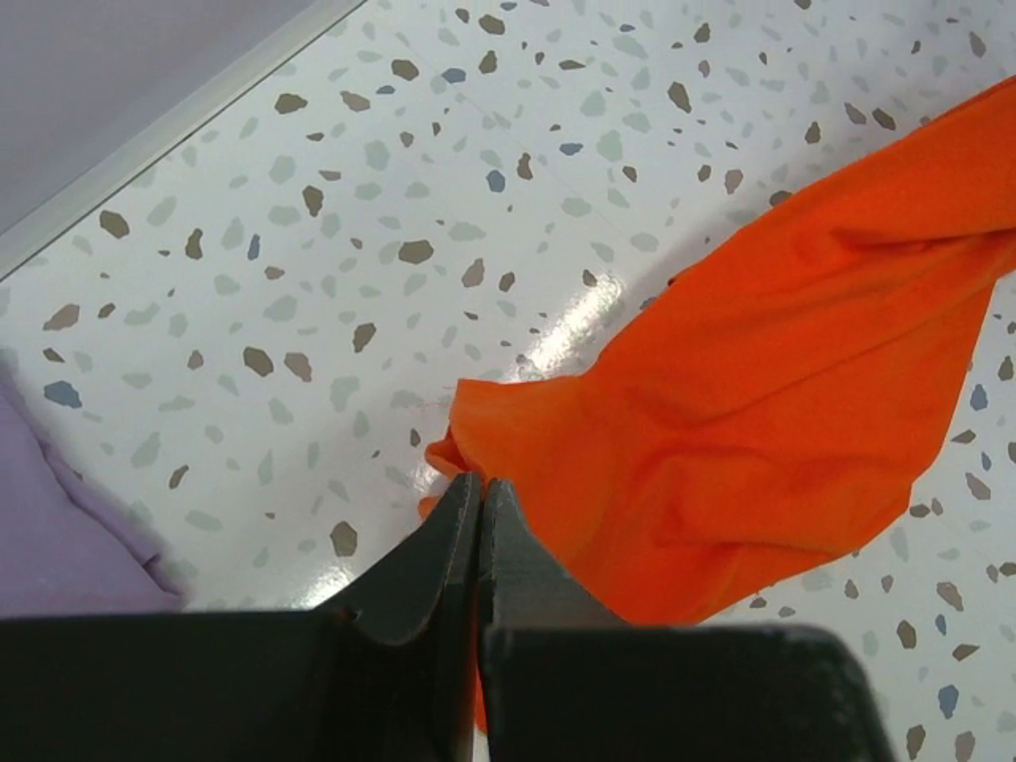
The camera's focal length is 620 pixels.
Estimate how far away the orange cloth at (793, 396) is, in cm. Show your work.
Physical size ≈ 18.8 cm
Edge pixels: (714, 255), (872, 537)
Apparent size = √((872 - 714)² + (537 - 255)²) = 323 px
Depth = focal length · physical size / apparent size = 620 · 18.8 / 323 = 36.1 cm
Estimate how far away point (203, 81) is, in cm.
38.8
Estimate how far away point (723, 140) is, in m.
0.426
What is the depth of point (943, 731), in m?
0.356
